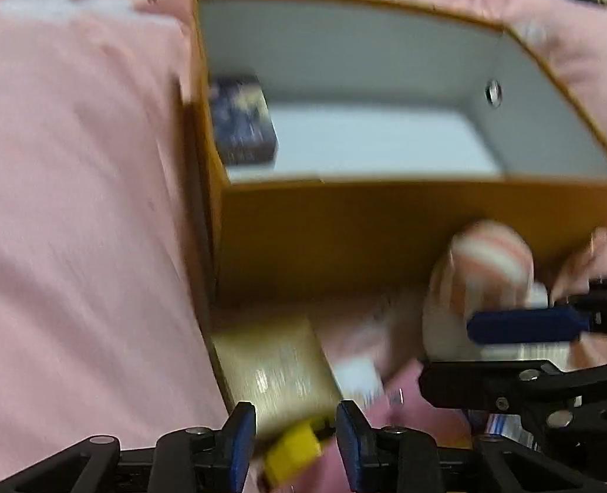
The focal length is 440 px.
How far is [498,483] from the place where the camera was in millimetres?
68

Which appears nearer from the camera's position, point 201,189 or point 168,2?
point 201,189

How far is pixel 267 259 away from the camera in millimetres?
220

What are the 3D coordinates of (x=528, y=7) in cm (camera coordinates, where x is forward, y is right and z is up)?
(58.6, 37.2, 41.7)

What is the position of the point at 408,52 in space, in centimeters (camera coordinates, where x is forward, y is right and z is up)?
(36.9, 9.5, 18.1)

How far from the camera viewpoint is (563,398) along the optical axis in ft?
0.36

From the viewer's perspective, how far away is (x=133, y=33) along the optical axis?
1.011ft

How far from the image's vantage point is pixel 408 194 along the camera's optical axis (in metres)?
0.20

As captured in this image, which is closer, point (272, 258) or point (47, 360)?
point (47, 360)

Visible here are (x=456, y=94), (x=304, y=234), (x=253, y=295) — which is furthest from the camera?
(x=456, y=94)

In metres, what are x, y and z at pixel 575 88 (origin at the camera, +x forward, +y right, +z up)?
(0.351, 0.264, 0.165)

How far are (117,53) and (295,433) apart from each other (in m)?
0.29

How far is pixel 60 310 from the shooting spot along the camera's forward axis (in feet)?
0.40

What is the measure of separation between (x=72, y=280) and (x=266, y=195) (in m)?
0.09

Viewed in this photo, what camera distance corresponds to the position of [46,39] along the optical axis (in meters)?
0.22

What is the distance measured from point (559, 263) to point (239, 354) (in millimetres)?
269

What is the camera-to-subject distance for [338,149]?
1.184 ft

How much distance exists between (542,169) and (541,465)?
1.124 feet

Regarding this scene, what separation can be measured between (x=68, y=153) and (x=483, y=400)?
18.2 centimetres

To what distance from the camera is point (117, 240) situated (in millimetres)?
150

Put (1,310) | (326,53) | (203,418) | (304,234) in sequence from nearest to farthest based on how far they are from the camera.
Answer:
(1,310) < (203,418) < (304,234) < (326,53)

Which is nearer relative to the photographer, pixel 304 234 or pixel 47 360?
pixel 47 360

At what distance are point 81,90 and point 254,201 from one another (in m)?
0.10
